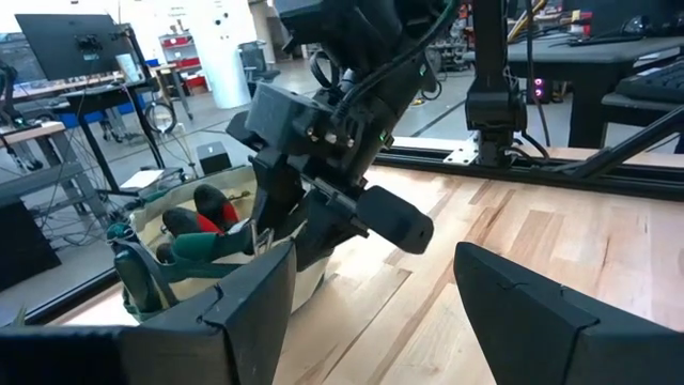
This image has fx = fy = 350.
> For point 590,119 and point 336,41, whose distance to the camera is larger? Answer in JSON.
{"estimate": "point 590,119"}
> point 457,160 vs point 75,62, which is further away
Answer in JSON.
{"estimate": "point 75,62"}
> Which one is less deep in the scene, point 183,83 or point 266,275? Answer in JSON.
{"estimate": "point 266,275"}
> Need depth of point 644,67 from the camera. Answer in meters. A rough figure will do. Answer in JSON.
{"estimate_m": 0.69}
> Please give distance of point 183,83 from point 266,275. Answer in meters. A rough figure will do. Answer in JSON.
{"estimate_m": 6.56}
